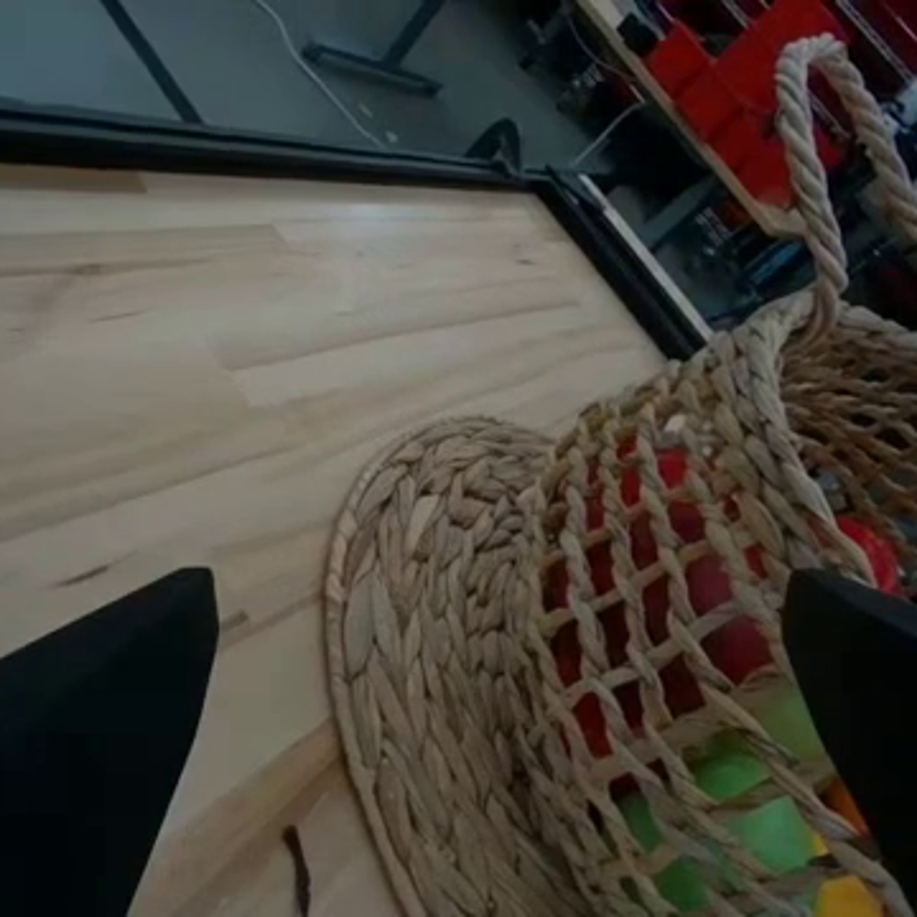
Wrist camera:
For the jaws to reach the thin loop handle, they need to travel 5 inches to the right, 4 inches up and 11 inches forward.
